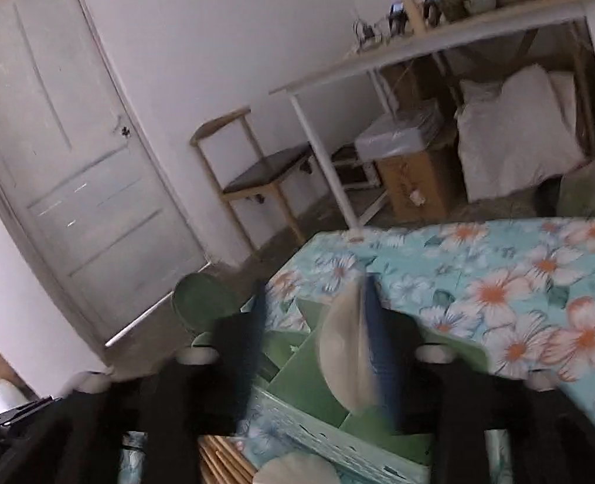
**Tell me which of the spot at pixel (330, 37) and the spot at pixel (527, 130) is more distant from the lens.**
the spot at pixel (330, 37)

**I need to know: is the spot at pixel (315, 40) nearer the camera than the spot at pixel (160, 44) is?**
no

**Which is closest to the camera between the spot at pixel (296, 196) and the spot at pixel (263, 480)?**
the spot at pixel (263, 480)

